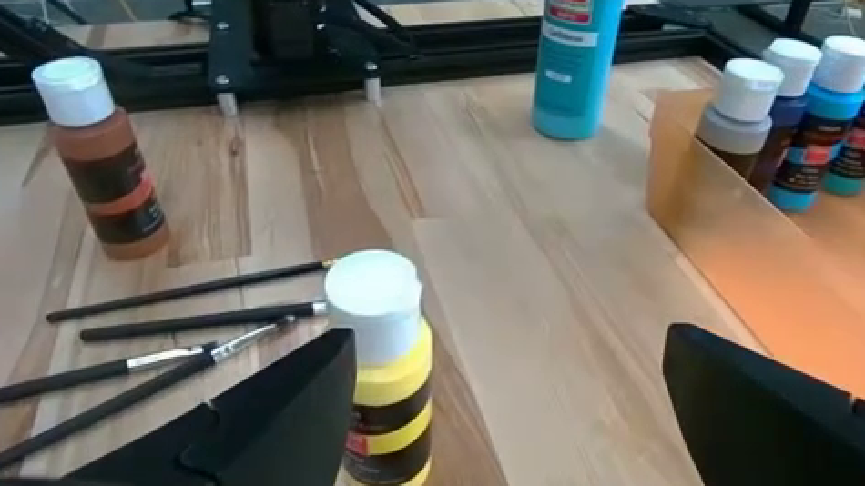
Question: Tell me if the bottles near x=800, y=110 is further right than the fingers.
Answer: Yes.

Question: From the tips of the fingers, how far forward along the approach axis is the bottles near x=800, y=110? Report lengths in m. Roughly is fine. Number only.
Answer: 0.23

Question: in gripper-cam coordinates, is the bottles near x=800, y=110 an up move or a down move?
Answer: up

